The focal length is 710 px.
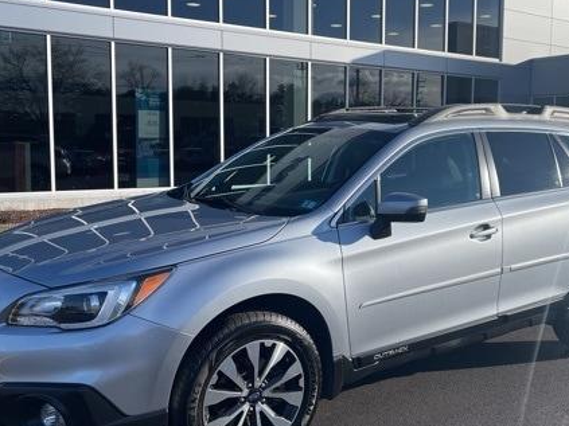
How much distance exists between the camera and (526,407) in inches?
170

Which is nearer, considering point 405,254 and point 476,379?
point 405,254

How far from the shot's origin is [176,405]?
129 inches

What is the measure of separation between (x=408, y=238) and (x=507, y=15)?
58.8 ft

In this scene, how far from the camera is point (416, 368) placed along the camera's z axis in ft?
16.5

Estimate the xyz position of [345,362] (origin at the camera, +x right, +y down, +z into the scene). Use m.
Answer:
(0.33, 0.81, 3.84)

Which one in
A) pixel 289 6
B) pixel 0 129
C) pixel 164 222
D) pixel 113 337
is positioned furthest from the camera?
pixel 289 6

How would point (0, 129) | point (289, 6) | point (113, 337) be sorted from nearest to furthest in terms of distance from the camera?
1. point (113, 337)
2. point (0, 129)
3. point (289, 6)

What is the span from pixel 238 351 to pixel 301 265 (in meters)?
0.53

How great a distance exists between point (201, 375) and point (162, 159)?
12.0 meters

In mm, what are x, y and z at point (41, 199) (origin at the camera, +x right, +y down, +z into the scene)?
(-4543, -257, 13677)

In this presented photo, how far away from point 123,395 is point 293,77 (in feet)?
45.9

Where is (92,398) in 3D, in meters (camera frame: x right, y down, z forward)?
(-0.81, 0.79, 3.10)

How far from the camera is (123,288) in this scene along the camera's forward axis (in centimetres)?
323

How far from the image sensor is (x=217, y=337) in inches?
132

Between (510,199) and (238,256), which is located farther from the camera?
(510,199)

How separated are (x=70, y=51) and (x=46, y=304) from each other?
11.4 metres

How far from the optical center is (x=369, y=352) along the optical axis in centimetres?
394

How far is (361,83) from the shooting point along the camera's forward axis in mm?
17591

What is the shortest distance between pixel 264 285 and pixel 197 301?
0.36 metres

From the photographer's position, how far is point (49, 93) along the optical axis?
13520mm

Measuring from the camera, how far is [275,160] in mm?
4812

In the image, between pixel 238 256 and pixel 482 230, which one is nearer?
pixel 238 256
